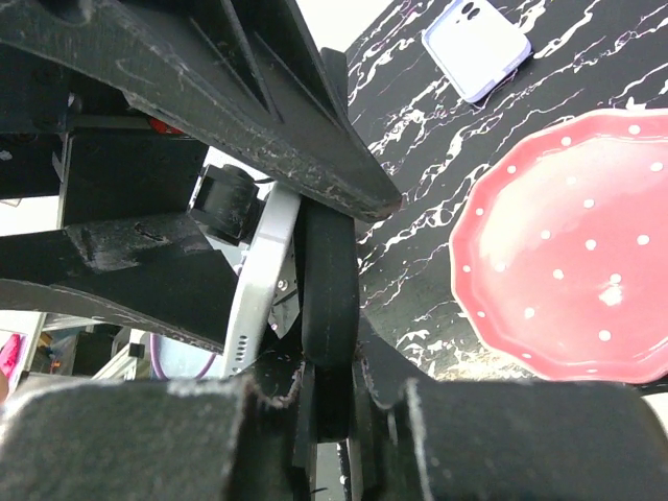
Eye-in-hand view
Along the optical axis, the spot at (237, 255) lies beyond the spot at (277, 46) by 51.1 cm.
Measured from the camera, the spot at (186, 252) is 16.3 cm away.
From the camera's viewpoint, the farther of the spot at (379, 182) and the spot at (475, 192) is the spot at (475, 192).
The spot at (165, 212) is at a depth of 17.2 cm.
